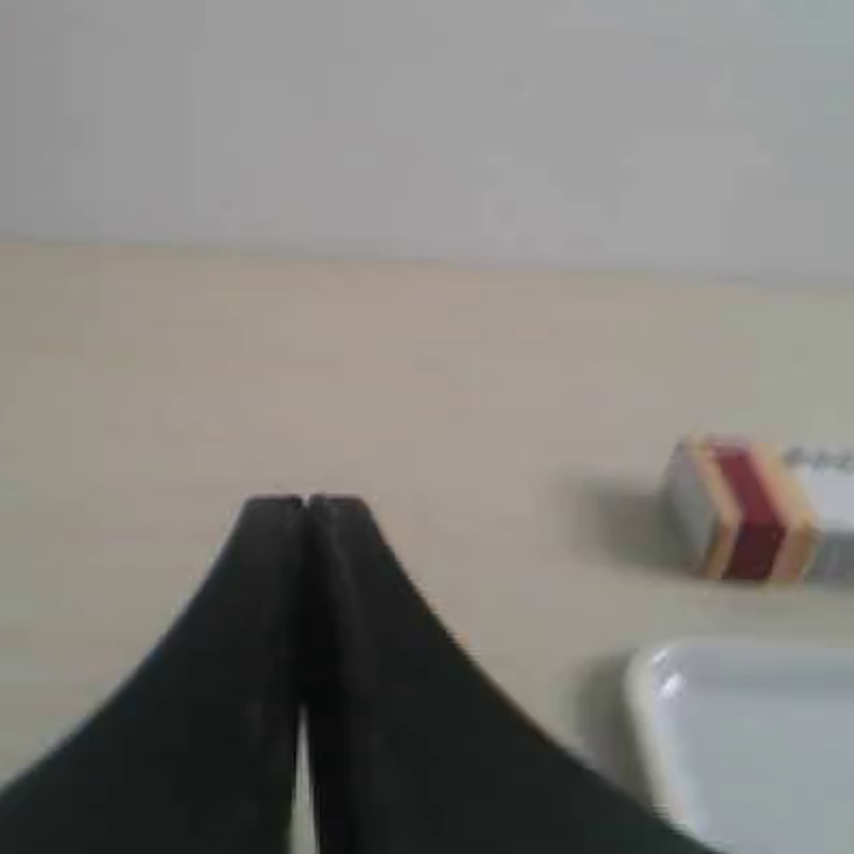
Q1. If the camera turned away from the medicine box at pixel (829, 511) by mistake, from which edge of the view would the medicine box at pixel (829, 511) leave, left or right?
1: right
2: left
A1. 1

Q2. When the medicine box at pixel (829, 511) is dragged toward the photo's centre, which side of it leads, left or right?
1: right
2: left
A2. 2

